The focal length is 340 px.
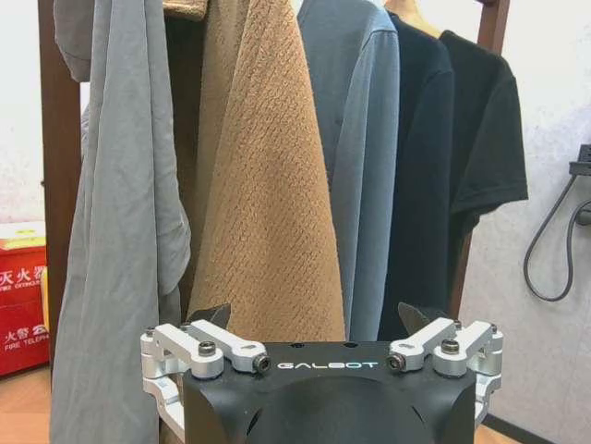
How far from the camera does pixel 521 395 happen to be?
49.94 inches

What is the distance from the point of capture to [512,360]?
4.191 ft

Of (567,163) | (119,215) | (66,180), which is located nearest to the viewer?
(119,215)

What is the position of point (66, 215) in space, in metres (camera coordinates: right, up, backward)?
(-0.219, 0.003, -0.329)

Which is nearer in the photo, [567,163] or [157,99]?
[157,99]

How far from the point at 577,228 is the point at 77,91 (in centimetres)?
145.8

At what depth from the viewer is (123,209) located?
208 mm

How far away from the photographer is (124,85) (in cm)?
19.8

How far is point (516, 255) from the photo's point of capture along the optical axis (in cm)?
125.0

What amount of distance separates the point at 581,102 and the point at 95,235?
4.861 ft

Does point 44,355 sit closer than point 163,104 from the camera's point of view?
No

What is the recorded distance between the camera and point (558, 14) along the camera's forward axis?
113.4cm

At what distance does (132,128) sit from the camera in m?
0.204

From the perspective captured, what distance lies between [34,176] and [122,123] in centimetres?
147.4

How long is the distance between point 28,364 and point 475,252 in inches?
72.28

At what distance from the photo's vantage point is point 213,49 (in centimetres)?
26.7

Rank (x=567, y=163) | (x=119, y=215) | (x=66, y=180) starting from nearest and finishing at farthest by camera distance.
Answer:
(x=119, y=215) → (x=66, y=180) → (x=567, y=163)

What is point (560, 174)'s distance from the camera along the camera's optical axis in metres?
1.158

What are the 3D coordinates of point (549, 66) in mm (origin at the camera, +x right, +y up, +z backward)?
(909, 530, -1154)

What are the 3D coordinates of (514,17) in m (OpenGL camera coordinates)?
(0.807, 0.718, -1.184)

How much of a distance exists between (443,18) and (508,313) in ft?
3.872

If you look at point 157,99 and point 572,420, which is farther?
point 572,420
